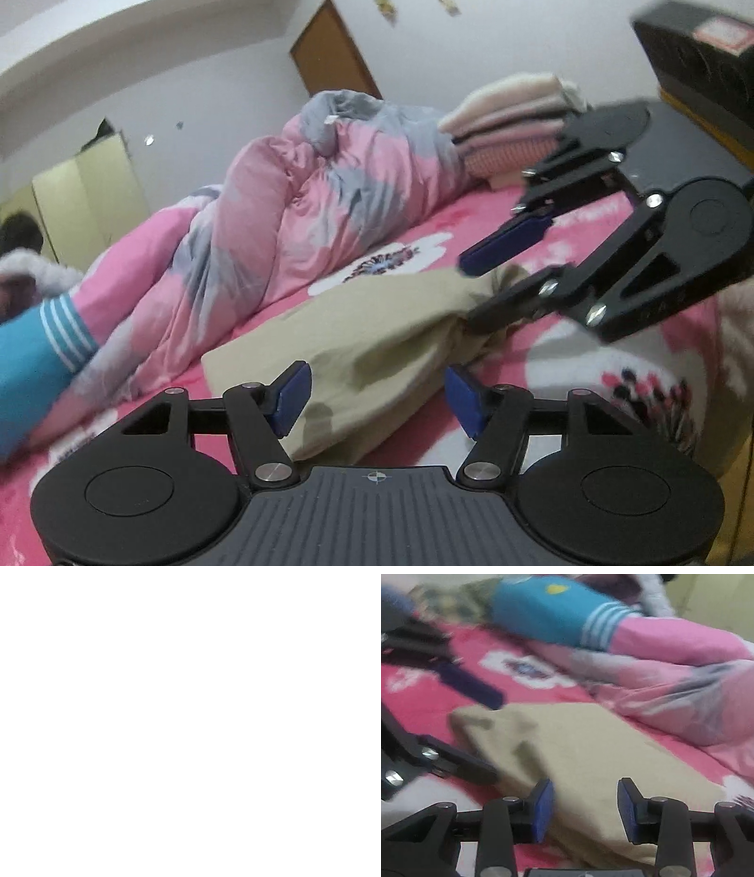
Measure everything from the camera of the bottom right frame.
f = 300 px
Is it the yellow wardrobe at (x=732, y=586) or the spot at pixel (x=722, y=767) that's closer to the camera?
spot at pixel (x=722, y=767)
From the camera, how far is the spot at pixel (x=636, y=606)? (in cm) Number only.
104.3
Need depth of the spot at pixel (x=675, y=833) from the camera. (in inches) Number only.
3.1
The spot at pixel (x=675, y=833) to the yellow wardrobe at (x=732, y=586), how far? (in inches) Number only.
91.3
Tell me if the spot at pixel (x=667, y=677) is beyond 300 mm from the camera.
Yes
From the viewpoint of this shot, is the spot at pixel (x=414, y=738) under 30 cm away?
Yes
